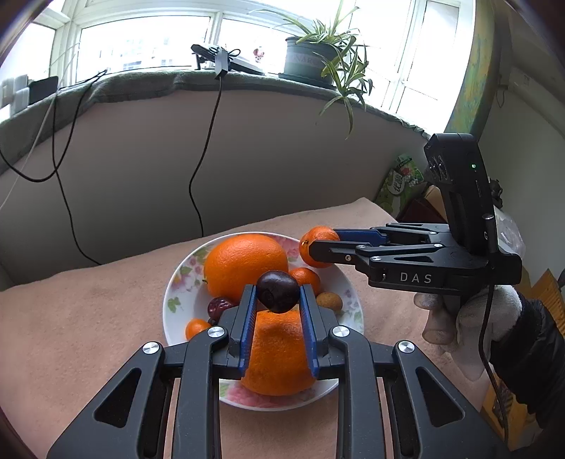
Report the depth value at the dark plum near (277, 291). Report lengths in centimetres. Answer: Roughly 11.3 cm.
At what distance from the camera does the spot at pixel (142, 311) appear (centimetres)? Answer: Roughly 17.0 cm.
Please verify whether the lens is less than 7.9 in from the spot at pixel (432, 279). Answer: Yes.
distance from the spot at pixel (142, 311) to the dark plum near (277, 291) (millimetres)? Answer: Roughly 150 mm.
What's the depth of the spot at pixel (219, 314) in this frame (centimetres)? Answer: Roughly 14.8 cm.
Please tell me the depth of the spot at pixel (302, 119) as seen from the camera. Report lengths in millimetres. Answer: Roughly 391 mm.
